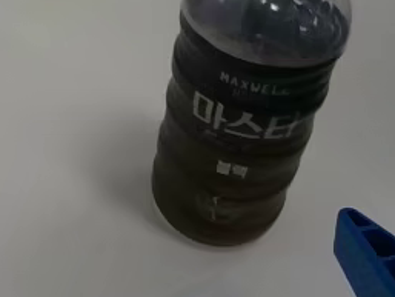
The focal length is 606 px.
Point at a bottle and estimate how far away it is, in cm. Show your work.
Position in the image: (249, 80)
Edges: (179, 33), (335, 65)
Size in the image = √((335 − 179)² + (65 − 33)²) = 159 px
Real size ≈ 6.3 cm
Distance = focal length × real size ÷ size in the image = 606 × 6.3 ÷ 159 = 24.0 cm
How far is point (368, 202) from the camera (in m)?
0.327
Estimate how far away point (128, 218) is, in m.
0.307
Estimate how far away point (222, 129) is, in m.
0.251
